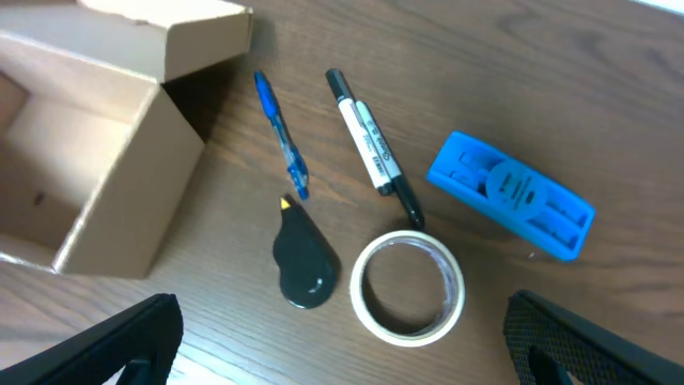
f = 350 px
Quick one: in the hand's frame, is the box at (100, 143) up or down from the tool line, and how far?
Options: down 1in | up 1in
down 1in
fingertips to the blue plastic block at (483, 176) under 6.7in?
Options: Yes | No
No
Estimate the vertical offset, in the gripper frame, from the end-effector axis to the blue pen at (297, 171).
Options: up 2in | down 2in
down 2in
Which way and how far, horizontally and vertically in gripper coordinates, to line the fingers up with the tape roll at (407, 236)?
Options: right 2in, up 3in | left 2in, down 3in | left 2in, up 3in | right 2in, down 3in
right 2in, down 3in
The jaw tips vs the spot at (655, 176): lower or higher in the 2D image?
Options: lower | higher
lower
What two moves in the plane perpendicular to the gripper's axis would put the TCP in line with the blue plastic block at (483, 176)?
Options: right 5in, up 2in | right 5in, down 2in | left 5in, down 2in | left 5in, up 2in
right 5in, down 2in
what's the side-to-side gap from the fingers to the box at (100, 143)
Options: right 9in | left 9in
left 9in
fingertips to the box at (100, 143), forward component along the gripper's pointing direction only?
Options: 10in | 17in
10in
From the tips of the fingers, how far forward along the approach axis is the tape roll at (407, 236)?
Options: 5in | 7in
7in
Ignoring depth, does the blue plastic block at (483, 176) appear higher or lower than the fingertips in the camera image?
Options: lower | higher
higher
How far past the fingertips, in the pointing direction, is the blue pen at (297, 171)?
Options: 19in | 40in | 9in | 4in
9in
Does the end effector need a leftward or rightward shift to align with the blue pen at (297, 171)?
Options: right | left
left
